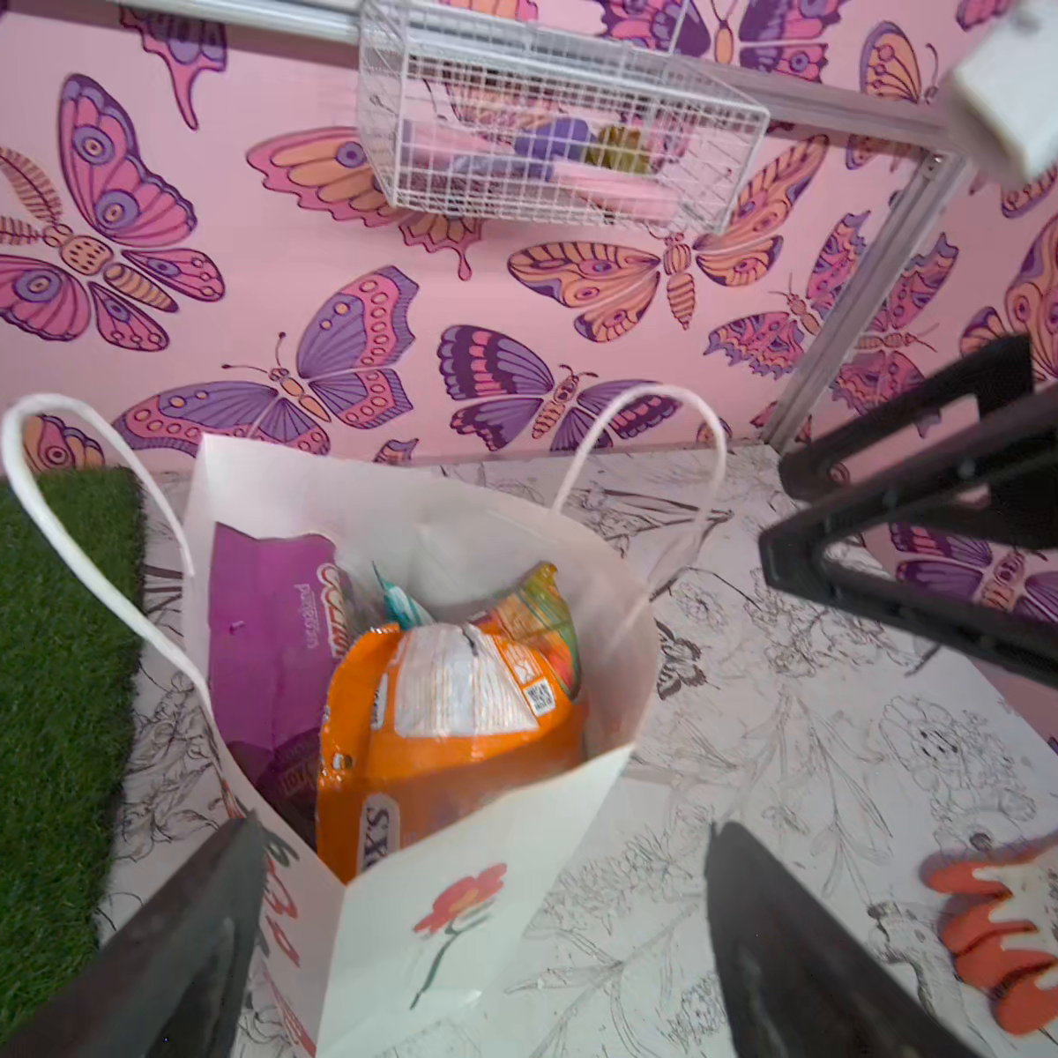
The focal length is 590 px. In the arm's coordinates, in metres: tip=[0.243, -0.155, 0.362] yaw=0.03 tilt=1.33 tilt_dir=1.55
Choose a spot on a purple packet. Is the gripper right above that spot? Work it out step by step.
Purple packet: pixel (263, 642)
Where the gripper would land: below the picture
Error right in the picture ≈ -0.077 m
Error up in the picture ≈ 0.133 m
Picture right, in the arm's axes = (cos(yaw), sin(yaw)) = (cos(0.03), sin(0.03)) = (1.000, 0.030)
Picture up, in the arm's axes = (-sin(yaw), cos(yaw)) = (-0.030, 1.000)
Move = error right × picture right + error up × picture up = -0.077 × (1.000, 0.030) + 0.133 × (-0.030, 1.000) = (-0.081, 0.131) m
Target = tip + move = (0.243, -0.155) + (-0.081, 0.131) = (0.162, -0.024) m
Distance to move = √((-0.081)² + 0.131²) = 0.154 m
Lined up (within 0.02 m)? 0.154 ≥ 0.02, so no
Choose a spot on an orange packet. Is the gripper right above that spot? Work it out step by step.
Orange packet: pixel (457, 734)
Where the gripper would land: below the picture
Error right in the picture ≈ 0.010 m
Error up in the picture ≈ 0.082 m
Picture right, in the arm's axes = (cos(yaw), sin(yaw)) = (cos(0.03), sin(0.03)) = (1.000, 0.030)
Picture up, in the arm's axes = (-sin(yaw), cos(yaw)) = (-0.030, 1.000)
Move = error right × picture right + error up × picture up = 0.010 × (1.000, 0.030) + 0.082 × (-0.030, 1.000) = (0.008, 0.082) m
Target = tip + move = (0.243, -0.155) + (0.008, 0.082) = (0.251, -0.073) m
Distance to move = √(0.008² + 0.082²) = 0.082 m
Lined up (within 0.02 m)? 0.082 ≥ 0.02, so no
